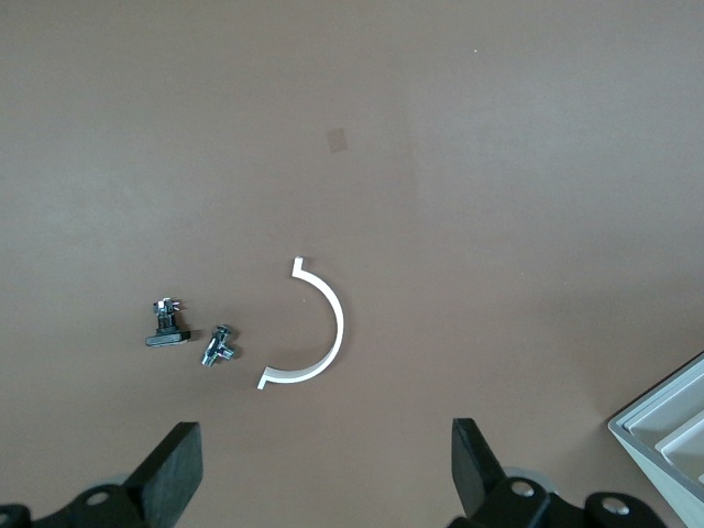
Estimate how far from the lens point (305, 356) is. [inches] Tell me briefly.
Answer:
Approximately 24.1 in.
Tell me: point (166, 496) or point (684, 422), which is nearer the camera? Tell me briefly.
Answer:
Closer: point (166, 496)
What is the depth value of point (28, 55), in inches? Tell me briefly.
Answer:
Estimated at 22.0 in.
